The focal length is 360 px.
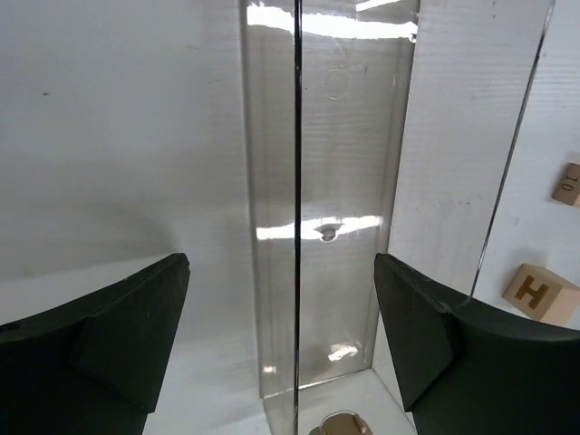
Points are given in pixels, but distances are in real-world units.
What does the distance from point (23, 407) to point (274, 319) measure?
0.14 metres

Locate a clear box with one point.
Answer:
(344, 163)

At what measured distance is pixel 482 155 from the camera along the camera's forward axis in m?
0.19

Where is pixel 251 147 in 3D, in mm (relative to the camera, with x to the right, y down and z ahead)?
(-17, -32, 149)

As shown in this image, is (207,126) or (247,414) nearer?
(207,126)

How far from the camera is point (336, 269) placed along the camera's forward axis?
192mm

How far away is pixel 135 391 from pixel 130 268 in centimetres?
6.5

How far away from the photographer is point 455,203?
0.20m

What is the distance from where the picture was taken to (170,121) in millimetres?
135

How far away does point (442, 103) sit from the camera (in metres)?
0.17

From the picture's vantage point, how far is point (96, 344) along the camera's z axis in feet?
0.27

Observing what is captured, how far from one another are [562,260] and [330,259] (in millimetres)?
196

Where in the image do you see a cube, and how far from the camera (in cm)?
[541,292], 23.3 cm

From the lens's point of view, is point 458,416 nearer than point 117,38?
Yes

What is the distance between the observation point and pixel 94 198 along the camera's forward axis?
13.7 centimetres

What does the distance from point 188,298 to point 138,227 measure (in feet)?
0.14

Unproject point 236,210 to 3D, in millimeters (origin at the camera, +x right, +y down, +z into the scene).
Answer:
(-25, -5, 159)

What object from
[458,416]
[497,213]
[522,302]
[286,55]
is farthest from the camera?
[522,302]

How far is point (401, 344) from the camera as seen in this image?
111 millimetres
